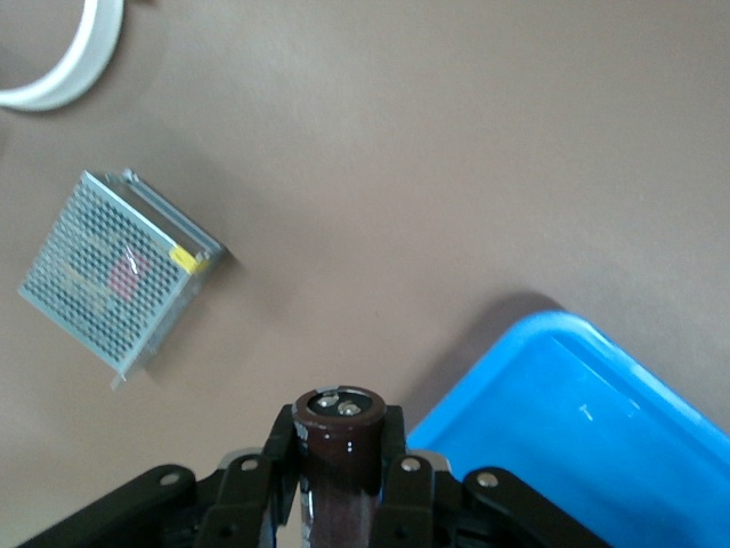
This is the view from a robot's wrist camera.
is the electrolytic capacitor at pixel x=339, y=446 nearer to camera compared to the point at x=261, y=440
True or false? true
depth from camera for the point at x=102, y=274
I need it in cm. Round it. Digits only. 31
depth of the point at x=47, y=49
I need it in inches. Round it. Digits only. 13
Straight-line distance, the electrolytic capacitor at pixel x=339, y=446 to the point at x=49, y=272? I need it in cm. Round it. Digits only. 30
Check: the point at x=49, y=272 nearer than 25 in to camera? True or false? true
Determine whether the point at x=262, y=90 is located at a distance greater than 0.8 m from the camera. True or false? false
